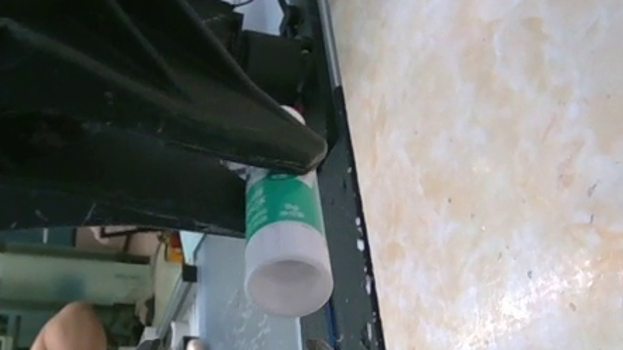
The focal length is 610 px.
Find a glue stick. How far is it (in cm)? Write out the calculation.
Pixel: (288, 273)
Edge pixels: (246, 243), (325, 243)
Apparent size = 325 − 246 = 79 px
Actual size ≈ 1.8 cm
Depth = focal length × actual size ÷ apparent size = 610 × 1.8 ÷ 79 = 13.9 cm
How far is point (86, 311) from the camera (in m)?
1.166
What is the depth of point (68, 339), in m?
1.101
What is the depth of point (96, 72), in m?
0.131
